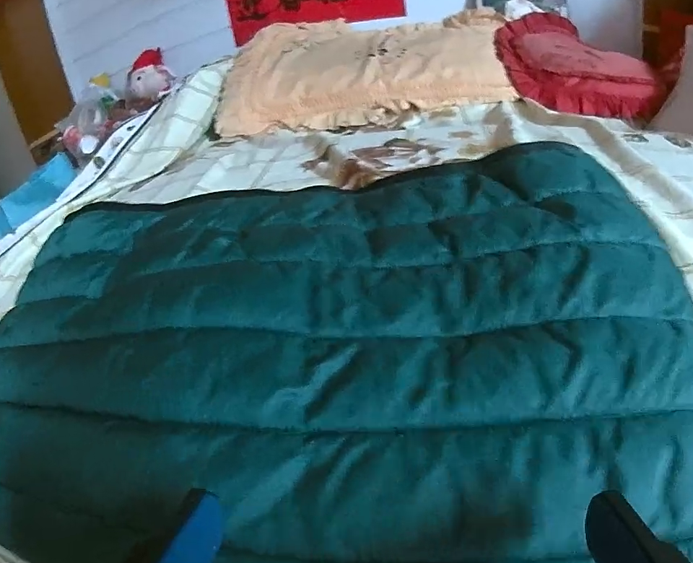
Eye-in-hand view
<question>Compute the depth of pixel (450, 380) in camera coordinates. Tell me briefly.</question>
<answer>Close to 5.9in.</answer>
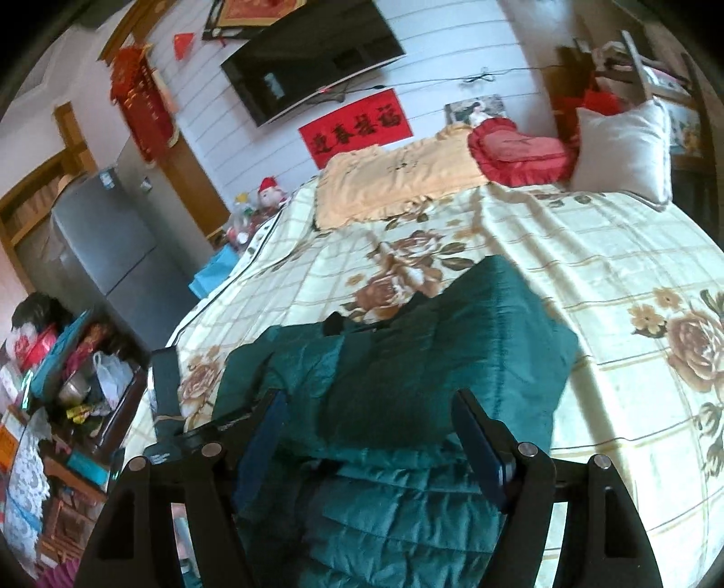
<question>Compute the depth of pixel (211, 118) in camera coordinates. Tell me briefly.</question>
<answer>Close to 41.0in.</answer>
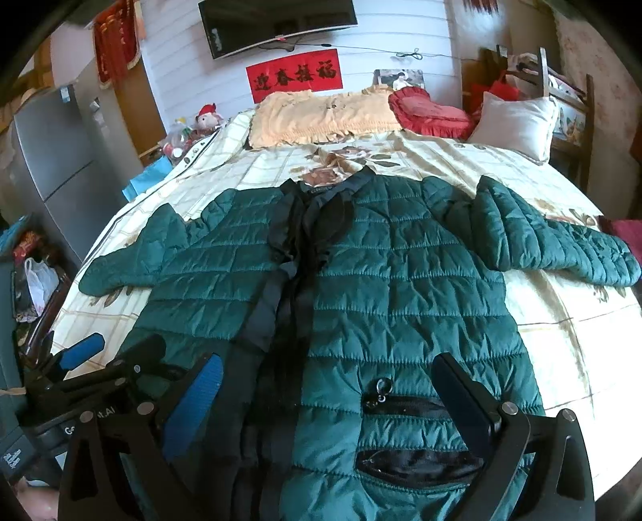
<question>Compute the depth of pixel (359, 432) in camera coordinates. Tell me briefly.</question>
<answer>Close to 5.8in.</answer>
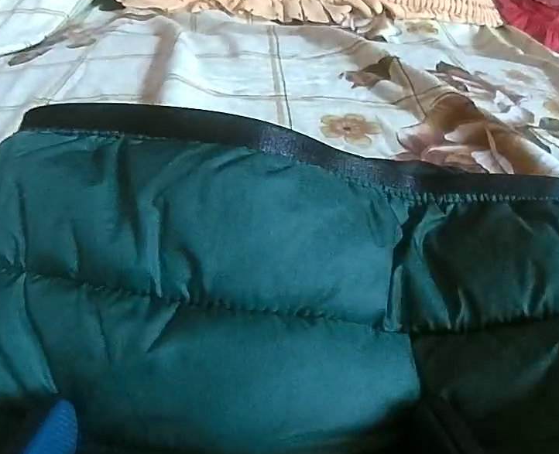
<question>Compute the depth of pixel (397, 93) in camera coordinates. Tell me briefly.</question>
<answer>Close to 14.8in.</answer>
